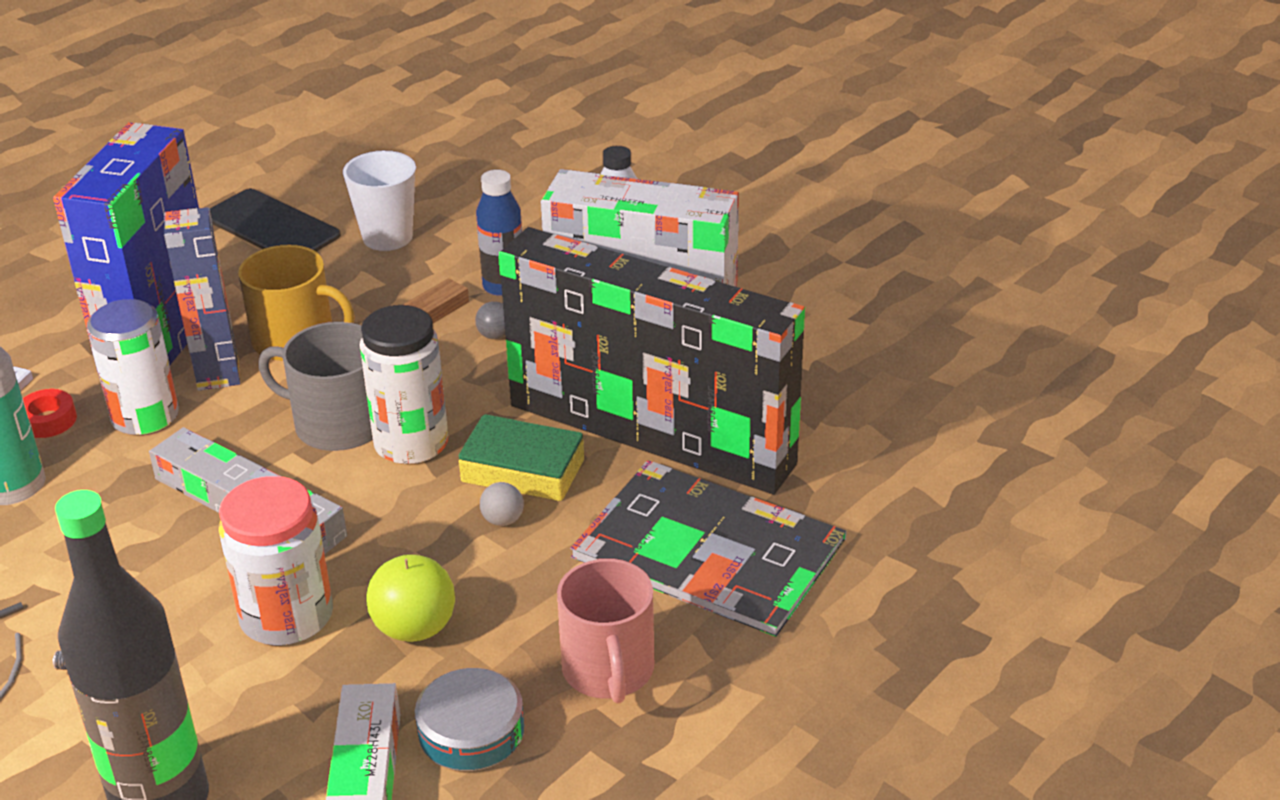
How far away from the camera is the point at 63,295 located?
1.933 metres

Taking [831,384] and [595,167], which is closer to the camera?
[831,384]

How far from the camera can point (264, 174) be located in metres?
2.131

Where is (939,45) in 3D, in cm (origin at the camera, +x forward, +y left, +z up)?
(236.7, -40.0, 47.3)

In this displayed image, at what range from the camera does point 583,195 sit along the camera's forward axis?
167.0cm

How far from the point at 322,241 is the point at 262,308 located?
22.0 cm

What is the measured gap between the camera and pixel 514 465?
64.57 inches

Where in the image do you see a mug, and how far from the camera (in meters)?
[606,646], 1.417 meters

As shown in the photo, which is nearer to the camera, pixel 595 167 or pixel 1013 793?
pixel 1013 793

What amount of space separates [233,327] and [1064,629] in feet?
3.005

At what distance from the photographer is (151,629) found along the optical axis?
1.254 metres

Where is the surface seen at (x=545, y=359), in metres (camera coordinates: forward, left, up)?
(1.701, 0.091, 0.039)

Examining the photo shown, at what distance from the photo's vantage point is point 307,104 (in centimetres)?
226.8

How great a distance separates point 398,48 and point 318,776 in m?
1.258

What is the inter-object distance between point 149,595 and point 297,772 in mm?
218

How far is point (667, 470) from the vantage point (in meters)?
1.664

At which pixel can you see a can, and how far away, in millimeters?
(133,366), 1684 millimeters

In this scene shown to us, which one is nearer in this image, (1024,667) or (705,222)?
(1024,667)

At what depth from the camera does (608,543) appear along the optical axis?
1.586m
